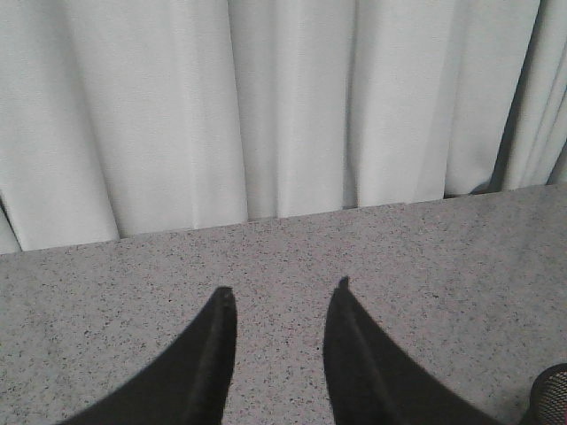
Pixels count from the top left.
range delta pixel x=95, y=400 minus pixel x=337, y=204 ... -0.227 m
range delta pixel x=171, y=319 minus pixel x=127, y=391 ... 0.366 m
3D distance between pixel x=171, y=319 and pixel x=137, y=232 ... 0.165 m
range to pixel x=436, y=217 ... 0.587 m
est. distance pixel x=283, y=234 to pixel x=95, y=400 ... 0.268 m
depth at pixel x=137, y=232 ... 0.559 m
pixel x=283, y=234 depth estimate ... 0.546 m
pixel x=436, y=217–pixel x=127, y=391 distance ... 0.567 m
